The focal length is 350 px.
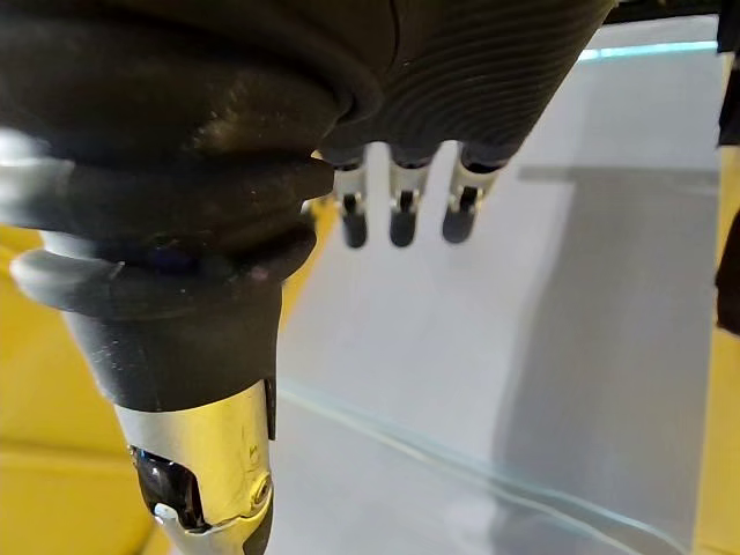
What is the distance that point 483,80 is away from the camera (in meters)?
0.074

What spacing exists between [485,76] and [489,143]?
2.7 cm

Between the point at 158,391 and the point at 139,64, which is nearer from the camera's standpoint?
the point at 139,64

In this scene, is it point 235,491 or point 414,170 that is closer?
point 235,491

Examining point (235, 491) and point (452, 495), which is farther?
point (452, 495)

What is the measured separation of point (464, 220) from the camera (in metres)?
0.162

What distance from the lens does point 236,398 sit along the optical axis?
7.2cm

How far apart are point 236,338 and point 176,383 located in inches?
0.54

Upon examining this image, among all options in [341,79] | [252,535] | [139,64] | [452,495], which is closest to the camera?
[139,64]

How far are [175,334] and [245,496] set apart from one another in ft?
0.149

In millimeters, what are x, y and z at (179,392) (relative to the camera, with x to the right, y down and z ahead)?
(-34, 19, 66)

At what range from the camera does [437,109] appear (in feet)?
0.275

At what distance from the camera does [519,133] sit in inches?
3.73

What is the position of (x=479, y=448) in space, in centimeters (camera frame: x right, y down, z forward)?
(24.3, 32.6, 74.0)

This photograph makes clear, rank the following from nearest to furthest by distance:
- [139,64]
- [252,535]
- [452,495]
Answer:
[139,64] < [252,535] < [452,495]

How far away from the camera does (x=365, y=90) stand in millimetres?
68

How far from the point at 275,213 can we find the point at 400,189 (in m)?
0.096

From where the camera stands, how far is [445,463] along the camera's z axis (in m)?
0.752

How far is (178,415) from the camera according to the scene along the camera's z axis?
2.71 inches

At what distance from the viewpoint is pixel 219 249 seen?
0.192ft

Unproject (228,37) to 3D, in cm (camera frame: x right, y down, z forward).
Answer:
(-1.7, -3.3, 4.5)

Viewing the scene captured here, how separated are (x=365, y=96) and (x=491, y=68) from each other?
2.7 centimetres

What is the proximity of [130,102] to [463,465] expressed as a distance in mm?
831
